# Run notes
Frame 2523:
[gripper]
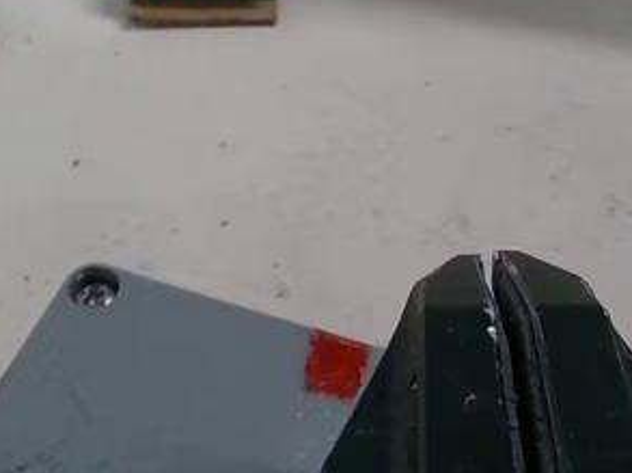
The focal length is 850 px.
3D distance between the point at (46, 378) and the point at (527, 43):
209 mm
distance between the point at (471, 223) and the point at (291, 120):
59 mm
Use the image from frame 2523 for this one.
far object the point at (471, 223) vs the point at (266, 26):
The point at (266, 26)
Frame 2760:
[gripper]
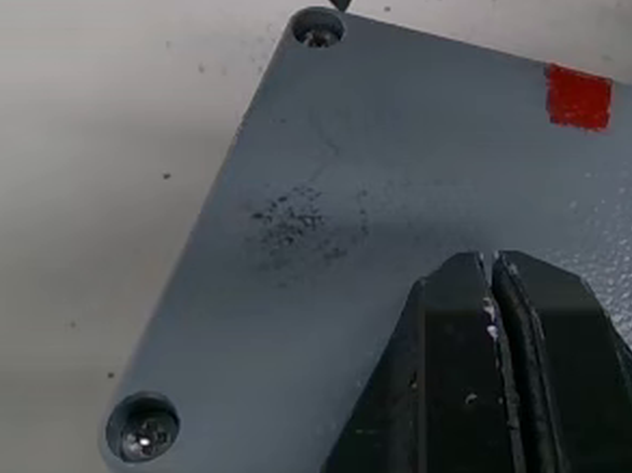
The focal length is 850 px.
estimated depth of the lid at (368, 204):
109 mm
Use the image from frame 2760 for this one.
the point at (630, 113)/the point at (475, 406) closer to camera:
The point at (475, 406)
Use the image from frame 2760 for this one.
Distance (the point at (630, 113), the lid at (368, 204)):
41 mm
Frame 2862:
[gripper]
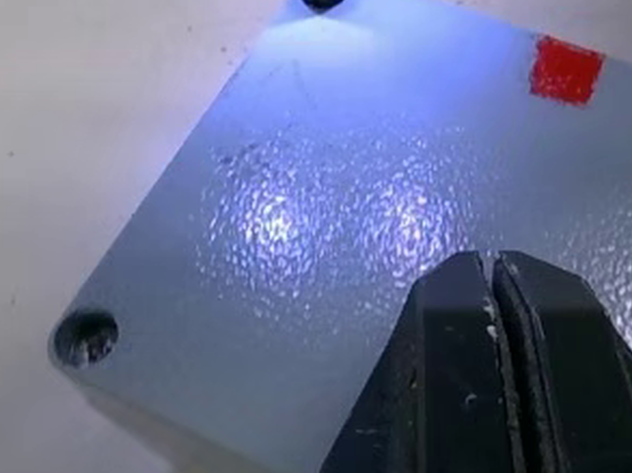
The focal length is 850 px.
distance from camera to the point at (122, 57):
200 mm
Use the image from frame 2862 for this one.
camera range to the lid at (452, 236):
108 mm
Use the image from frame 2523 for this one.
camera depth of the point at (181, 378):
126 mm
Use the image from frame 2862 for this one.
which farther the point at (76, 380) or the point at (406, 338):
The point at (76, 380)
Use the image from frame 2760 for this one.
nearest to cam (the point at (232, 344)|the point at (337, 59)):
The point at (232, 344)
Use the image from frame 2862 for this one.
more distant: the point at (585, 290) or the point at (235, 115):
The point at (235, 115)
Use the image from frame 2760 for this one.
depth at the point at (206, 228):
107 mm
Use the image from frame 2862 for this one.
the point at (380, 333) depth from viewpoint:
102 mm
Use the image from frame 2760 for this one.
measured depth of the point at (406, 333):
84 mm
